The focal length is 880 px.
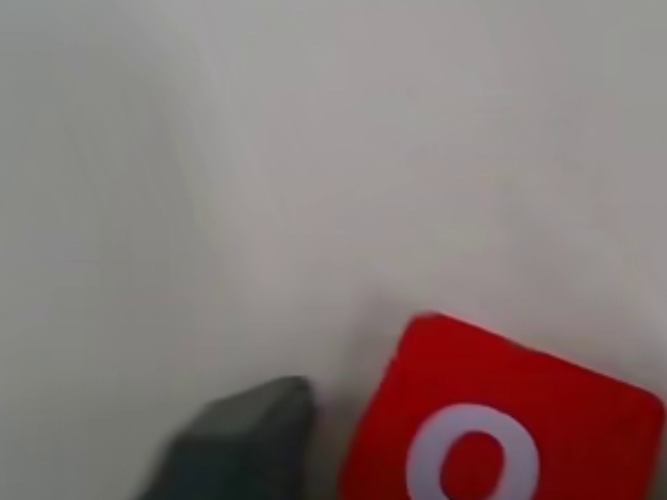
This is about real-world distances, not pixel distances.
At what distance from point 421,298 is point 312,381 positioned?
17mm

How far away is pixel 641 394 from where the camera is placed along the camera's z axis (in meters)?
0.090

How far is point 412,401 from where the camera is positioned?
94 millimetres

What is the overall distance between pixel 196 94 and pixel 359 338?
4.3cm

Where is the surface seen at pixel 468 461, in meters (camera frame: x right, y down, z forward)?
(0.014, 0.022, 0.090)

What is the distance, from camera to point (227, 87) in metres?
0.127

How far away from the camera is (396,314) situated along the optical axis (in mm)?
110

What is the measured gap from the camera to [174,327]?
110 mm

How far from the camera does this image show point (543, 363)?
94mm

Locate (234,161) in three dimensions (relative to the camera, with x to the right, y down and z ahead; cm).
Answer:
(-1.3, -1.2, 12.1)

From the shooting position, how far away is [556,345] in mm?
107

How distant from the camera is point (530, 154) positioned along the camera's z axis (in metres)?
0.120

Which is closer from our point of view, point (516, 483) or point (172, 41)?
point (516, 483)

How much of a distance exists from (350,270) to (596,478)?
1.65 inches

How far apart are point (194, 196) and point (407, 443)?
46 millimetres

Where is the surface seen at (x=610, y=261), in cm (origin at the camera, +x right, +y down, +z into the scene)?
(3.6, 0.1, 11.2)

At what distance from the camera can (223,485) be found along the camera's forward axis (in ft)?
0.236
